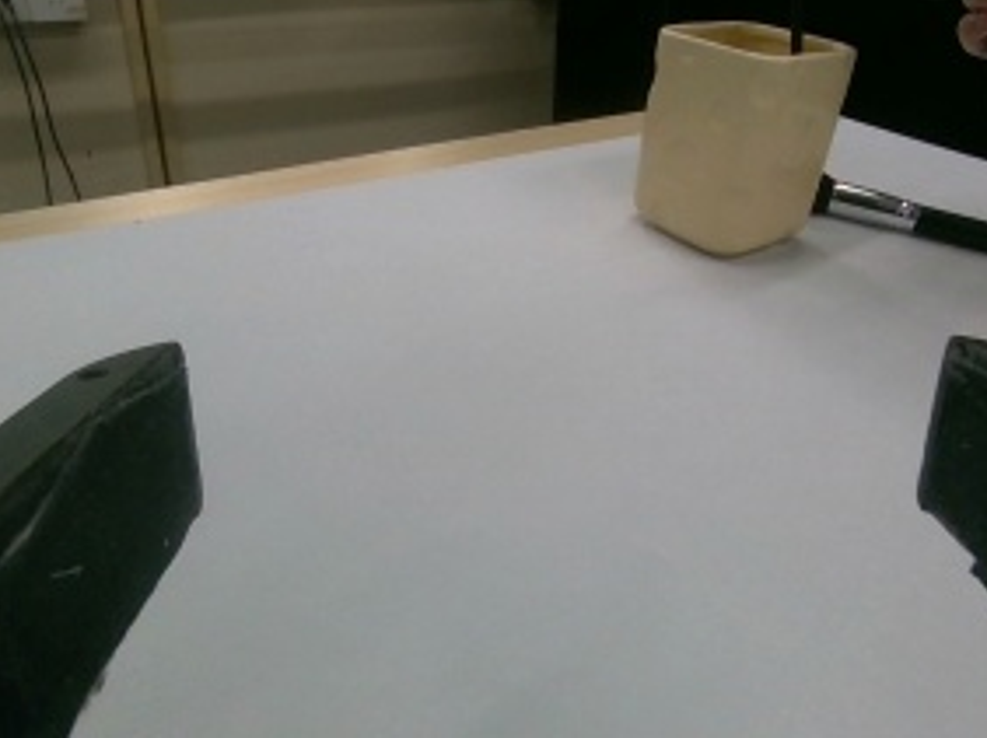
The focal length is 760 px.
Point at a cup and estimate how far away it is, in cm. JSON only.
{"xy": [743, 99], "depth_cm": 36.5}
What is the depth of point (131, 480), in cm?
7.5
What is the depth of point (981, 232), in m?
0.437
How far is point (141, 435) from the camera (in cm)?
7.7
